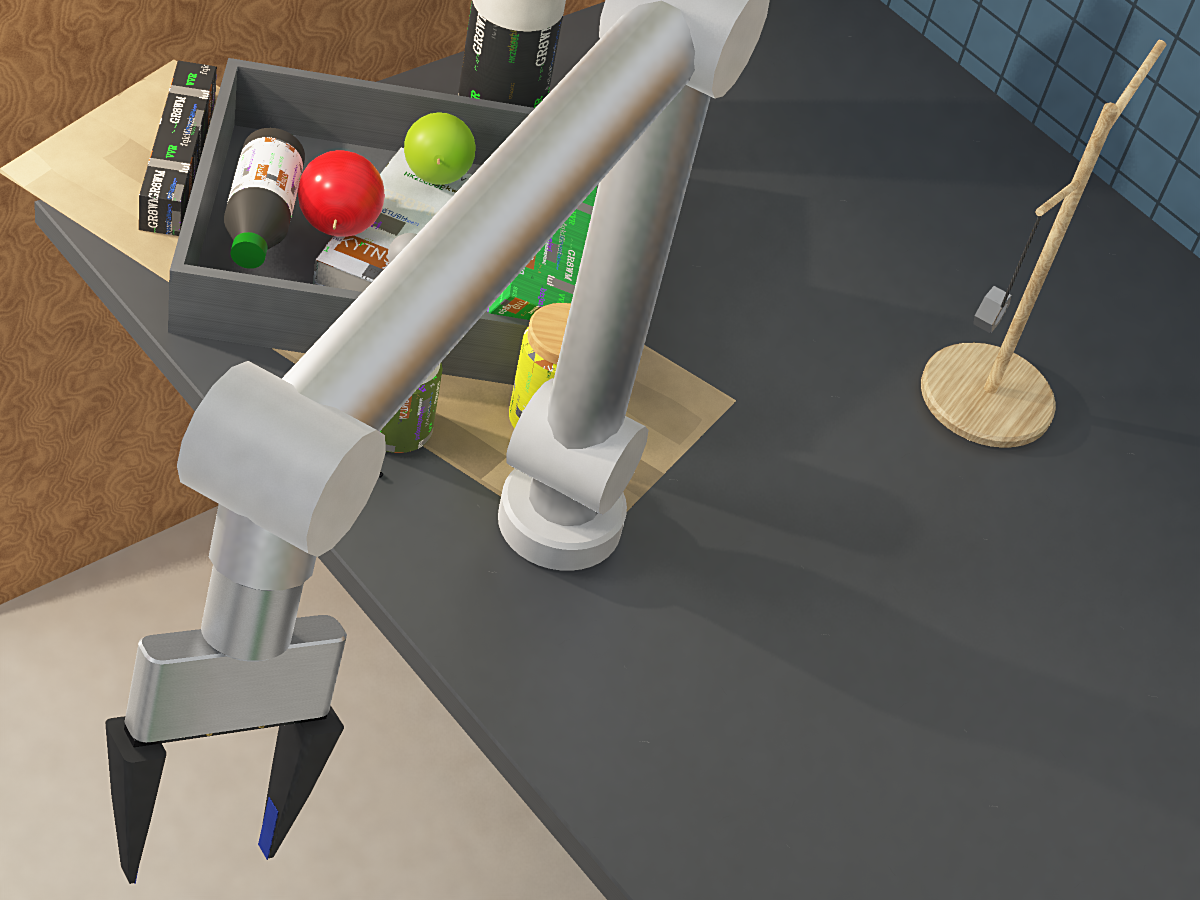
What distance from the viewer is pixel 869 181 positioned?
86.42 inches

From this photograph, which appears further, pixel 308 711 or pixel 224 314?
pixel 224 314

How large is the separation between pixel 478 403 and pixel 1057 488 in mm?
529

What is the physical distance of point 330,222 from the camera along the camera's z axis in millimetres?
1921

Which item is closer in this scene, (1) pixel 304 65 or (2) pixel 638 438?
(2) pixel 638 438

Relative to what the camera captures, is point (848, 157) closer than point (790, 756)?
No

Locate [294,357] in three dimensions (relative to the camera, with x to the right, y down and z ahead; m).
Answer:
(-0.270, -0.082, 1.895)

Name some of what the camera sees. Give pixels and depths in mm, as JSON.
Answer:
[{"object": "bottle", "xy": [263, 194], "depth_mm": 1879}, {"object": "nut", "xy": [991, 310], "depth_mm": 1805}]

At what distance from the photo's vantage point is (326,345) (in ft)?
4.039

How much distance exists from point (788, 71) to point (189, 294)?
29.97 inches

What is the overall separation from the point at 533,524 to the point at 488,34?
1.720 ft

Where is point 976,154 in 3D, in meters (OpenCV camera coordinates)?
(0.395, -0.310, 2.255)

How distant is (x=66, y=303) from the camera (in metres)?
2.506

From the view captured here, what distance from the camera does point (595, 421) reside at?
1679 millimetres

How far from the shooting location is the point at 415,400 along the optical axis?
5.863ft

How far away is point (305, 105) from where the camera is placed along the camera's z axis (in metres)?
2.064

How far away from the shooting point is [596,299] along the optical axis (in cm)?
159.4

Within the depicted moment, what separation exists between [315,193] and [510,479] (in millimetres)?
331
